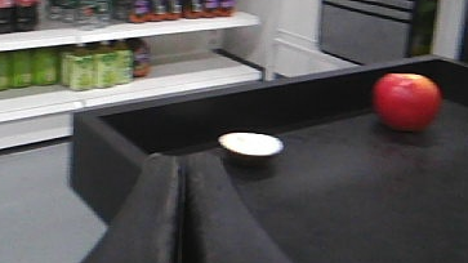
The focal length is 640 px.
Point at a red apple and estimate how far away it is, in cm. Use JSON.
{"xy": [405, 98], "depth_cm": 95.1}
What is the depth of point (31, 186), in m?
2.202
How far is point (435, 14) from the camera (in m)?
2.006
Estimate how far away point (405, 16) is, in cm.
207.5
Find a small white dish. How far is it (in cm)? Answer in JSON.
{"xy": [250, 146], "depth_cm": 82.7}
